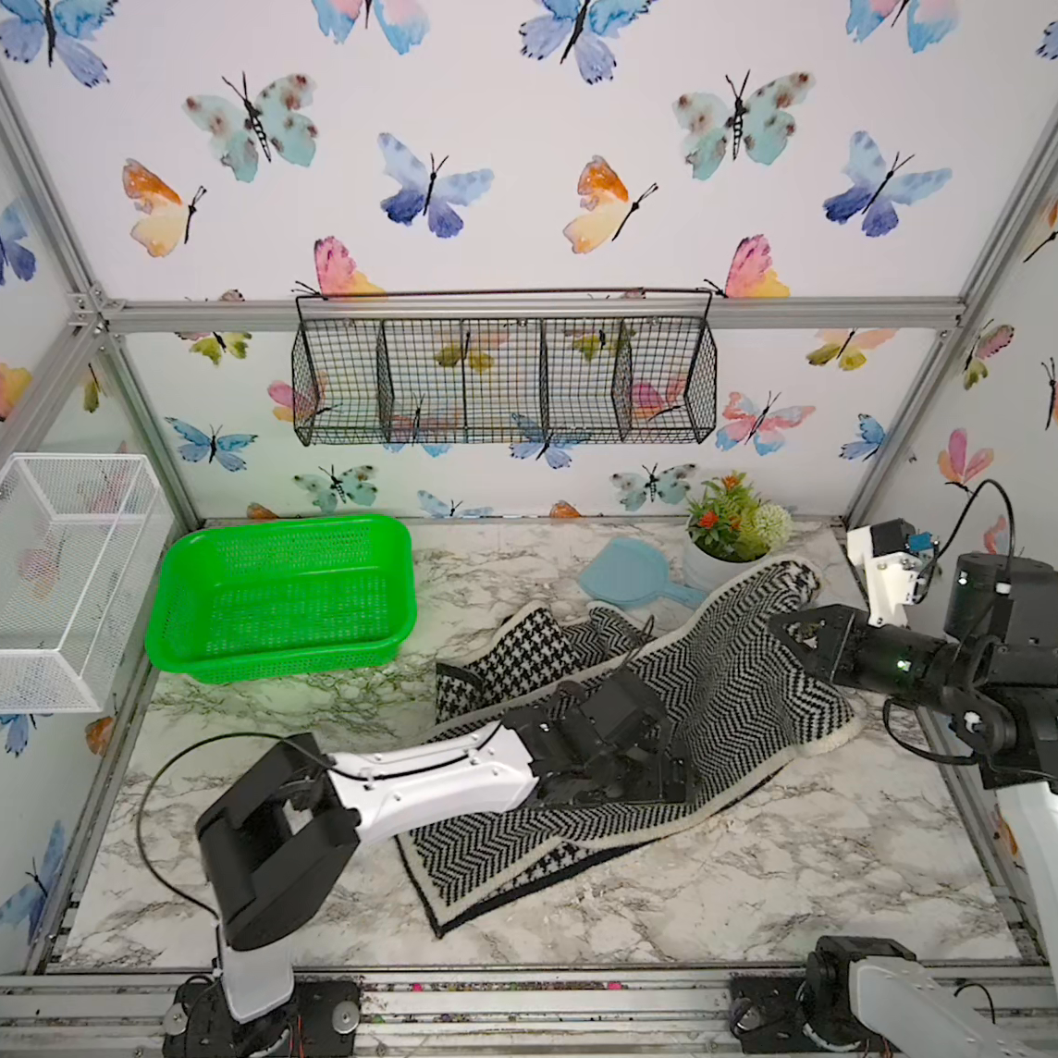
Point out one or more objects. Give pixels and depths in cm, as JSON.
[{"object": "green plastic basket", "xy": [240, 600], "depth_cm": 112.3}, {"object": "white wire mesh basket", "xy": [61, 557], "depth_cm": 92.2}]
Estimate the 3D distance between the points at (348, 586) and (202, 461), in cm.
32.7
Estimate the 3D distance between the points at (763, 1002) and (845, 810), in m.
0.28
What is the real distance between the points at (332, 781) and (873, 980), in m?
0.52
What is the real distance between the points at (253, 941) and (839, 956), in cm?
54.5
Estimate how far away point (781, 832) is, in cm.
88.6
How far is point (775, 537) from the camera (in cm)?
100.6
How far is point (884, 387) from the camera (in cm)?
104.4
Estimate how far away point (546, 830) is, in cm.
85.6
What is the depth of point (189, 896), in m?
0.49
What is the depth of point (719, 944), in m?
0.81
